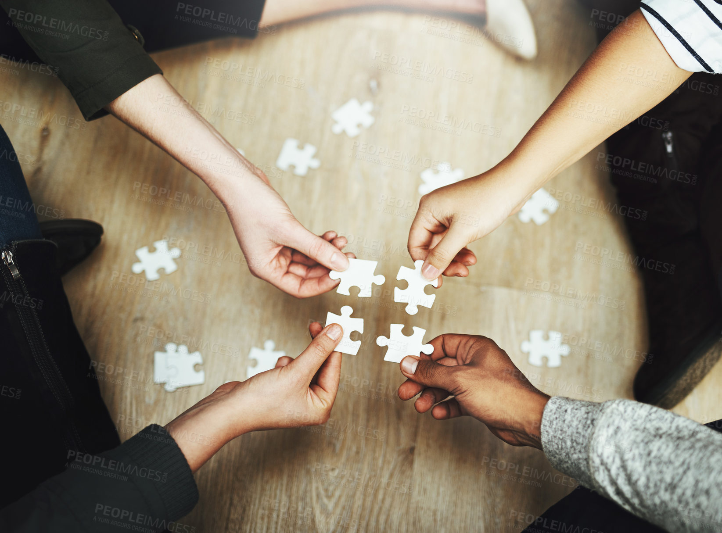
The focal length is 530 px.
(1) Distance of the black leather boot located at (71, 240) from the lens?
Solution: Looks like 52.9 cm.
(2) What's the z-distance of the black sleeve cuff located at (166, 463) from the camera?
Solution: Looks like 41.1 cm.
(3) Distance of the spot at pixel (149, 395) from camera < 20 cm? True or false?
Solution: False
(4) Okay, the puzzle piece held between fingers located at (357, 277) versus the spot at pixel (254, 107): which one's closer to the camera?
Solution: It looks like the puzzle piece held between fingers located at (357, 277) is nearer.
(5) So how far is the black leather boot located at (71, 240) from the black sleeve cuff located at (166, 463)?
Solution: roughly 25.6 cm
(6) From the camera, how far is the spot at pixel (566, 298)?
Solution: I'd say 56.5 cm.
(7) How far away from the viewer does the spot at pixel (170, 348) sit?
Solution: Roughly 54.0 cm.
